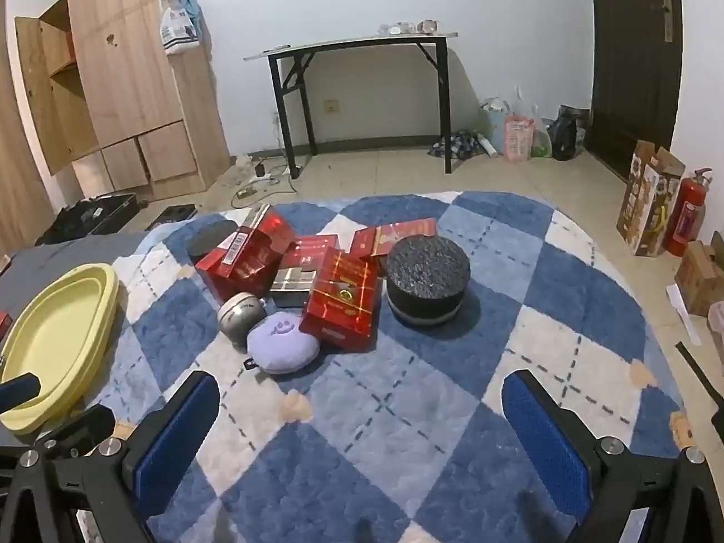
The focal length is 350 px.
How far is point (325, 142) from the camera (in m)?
2.074
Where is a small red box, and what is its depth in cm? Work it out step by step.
Pixel: (339, 307)
Edges: (312, 288), (373, 310)
Apparent span = √((373 − 312)² + (310 − 288)²) = 65 px
Real span ≈ 5.9 cm
Distance from the camera = focal length × real span ÷ apparent span = 350 × 5.9 ÷ 65 = 31.8 cm
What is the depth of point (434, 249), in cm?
29.9
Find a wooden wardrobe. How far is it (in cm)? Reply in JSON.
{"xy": [150, 138], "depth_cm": 165.8}
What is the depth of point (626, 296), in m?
0.282
